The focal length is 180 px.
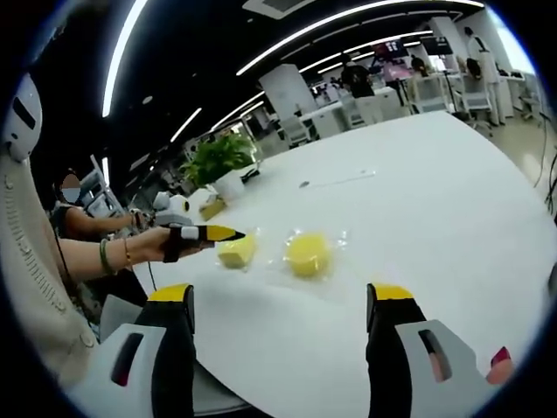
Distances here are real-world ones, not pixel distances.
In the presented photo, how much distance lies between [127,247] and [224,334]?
0.247 meters

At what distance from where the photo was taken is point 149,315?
6.6cm

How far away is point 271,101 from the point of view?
505.8cm

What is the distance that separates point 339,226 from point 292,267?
0.133m

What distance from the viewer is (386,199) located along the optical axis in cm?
35.9

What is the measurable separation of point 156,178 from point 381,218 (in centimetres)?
617.4

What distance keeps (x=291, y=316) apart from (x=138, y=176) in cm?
633.4

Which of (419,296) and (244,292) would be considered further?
(244,292)

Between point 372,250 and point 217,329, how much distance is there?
32.3 centimetres

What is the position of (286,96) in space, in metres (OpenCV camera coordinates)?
(0.240, -3.484, 4.986)

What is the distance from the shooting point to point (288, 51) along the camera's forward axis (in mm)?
3922

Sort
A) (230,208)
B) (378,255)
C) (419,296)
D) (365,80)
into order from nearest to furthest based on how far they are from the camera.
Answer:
(419,296)
(378,255)
(230,208)
(365,80)

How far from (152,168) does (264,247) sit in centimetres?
599.8

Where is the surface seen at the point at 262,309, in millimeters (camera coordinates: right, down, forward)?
(-28, 177, 292)

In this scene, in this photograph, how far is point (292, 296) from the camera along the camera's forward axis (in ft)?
0.947

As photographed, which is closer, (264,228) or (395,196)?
(395,196)

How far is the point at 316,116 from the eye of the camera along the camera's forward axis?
2.890 meters

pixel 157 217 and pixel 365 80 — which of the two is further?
pixel 365 80

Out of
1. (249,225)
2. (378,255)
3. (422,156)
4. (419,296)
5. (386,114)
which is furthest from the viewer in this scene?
(386,114)

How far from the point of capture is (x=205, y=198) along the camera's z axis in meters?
1.354

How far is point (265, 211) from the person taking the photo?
2.046ft

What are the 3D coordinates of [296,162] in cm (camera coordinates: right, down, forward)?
(9.4, -23.9, 92.3)

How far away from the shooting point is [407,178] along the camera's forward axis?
0.370 m
